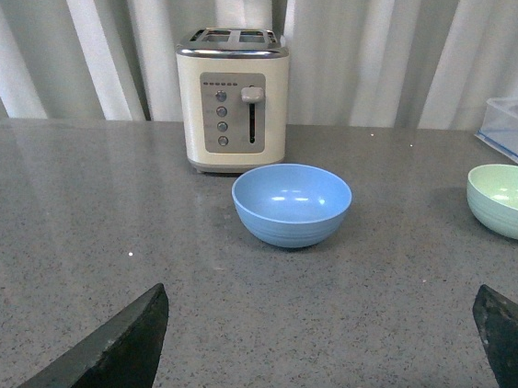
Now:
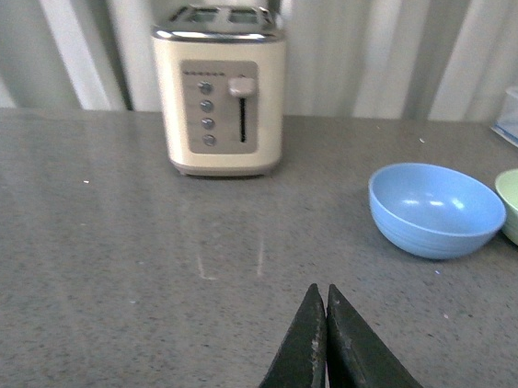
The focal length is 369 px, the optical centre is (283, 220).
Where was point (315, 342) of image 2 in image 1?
on the gripper
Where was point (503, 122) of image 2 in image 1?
[485, 130]
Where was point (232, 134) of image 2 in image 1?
[243, 136]
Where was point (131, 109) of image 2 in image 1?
[149, 119]
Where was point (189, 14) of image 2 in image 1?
[205, 35]
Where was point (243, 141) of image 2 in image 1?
[252, 141]
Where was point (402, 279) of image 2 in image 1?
[388, 253]
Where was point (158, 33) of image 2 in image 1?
[182, 51]
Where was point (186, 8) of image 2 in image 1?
[202, 31]
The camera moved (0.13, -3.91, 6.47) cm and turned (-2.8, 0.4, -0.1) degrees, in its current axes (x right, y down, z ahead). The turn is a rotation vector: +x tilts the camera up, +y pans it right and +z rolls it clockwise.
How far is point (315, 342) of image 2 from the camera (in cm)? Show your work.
Match in image 1: it moves with the camera, so can't triangulate
Depth by eye ≈ 7.5 cm
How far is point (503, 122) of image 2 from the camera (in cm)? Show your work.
Match in image 1: (485, 130)
Lens distortion: small
Corrected for the turn = (485, 130) rotated by (2.8, -0.4, 0.1) degrees = (484, 111)
Disparity in x = 484 - 503 = -19 px
Pixels from centre = 484 - 283 = 201 px
Depth = (focal length * move right - pixels from centre * move ahead) / disparity = (369 * 0.13 - 201 * 6.47) / (-19) = (47.97 - 1300.47) / (-19) = -1252.5 / (-19) = 65.9 cm
